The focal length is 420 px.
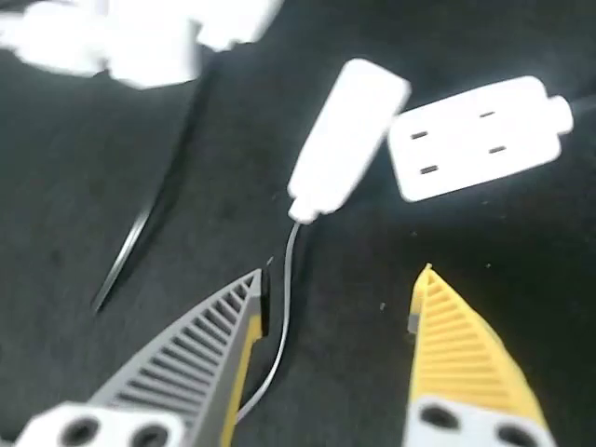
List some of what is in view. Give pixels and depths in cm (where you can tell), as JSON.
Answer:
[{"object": "corded plug", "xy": [349, 125], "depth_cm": 14.1}, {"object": "thin cord", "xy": [287, 308]}, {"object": "outlet socket", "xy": [476, 138], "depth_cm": 13.6}]

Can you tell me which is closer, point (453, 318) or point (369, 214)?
point (453, 318)

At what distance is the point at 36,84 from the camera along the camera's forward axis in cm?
21.4

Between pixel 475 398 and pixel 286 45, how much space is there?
0.149 metres

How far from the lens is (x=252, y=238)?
17.7cm

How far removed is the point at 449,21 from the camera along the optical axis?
0.529 feet

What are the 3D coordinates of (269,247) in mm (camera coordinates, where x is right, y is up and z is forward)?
(-7, -11, 174)

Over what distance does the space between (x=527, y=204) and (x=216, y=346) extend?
11.8 centimetres

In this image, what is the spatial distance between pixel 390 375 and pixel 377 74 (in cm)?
10.7

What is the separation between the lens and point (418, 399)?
8.2cm

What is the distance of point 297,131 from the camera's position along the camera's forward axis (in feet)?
0.573

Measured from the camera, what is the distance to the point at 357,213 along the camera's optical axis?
0.542 feet

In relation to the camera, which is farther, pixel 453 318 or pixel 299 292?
pixel 299 292

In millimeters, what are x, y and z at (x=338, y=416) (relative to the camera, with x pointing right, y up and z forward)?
(19, -75, 162)

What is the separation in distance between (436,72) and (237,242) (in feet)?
0.337

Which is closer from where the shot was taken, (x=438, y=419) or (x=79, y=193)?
(x=438, y=419)

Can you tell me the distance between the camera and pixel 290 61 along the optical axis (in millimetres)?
178

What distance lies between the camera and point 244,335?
105mm
